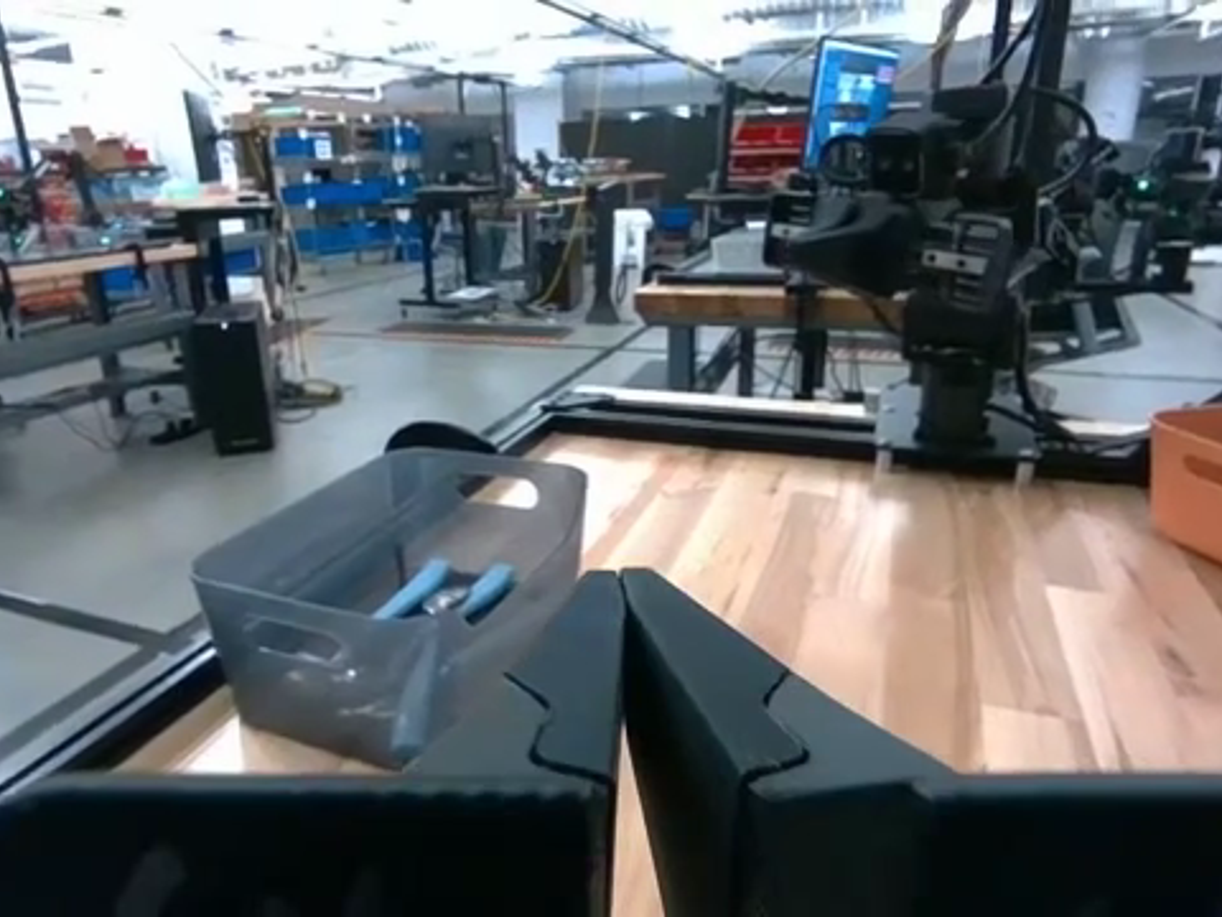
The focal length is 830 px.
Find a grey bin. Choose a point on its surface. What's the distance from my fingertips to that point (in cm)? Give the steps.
Where the fingertips would meet: at (626, 610), depth ≈ 11.0 cm
Grey bin: at (355, 683), depth ≈ 34.5 cm
Forward = object depth - fingertip depth = 34.5 - 11.0 = 23.5 cm
Right of the fingertips ≈ -9.2 cm
Down from the fingertips ≈ 7.2 cm
Distance = √(forward² + right² + down²) = √(23.5² + (-9.2)² + 7.2²) = 26.2 cm
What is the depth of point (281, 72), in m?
5.14
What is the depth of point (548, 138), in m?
5.33
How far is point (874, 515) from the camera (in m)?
0.61
